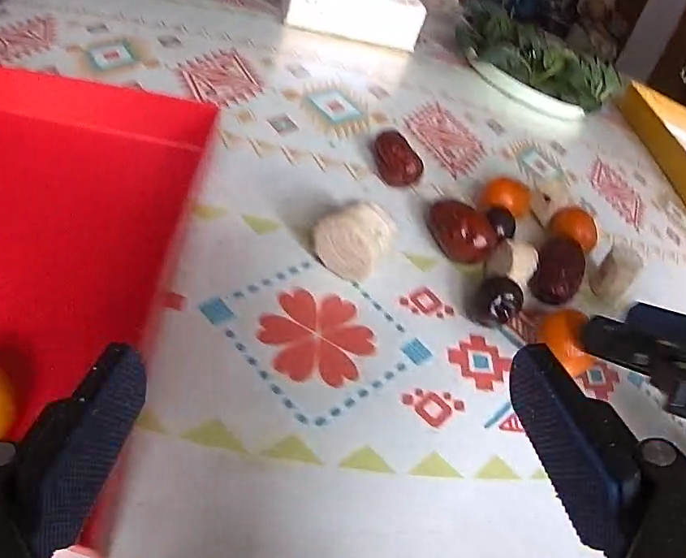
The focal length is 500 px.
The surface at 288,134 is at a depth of 12.8 in.
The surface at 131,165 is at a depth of 10.2 in.
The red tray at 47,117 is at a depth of 10.2 in.
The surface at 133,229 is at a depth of 9.2 in.
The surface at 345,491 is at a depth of 7.3 in.
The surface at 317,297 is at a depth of 9.6 in.
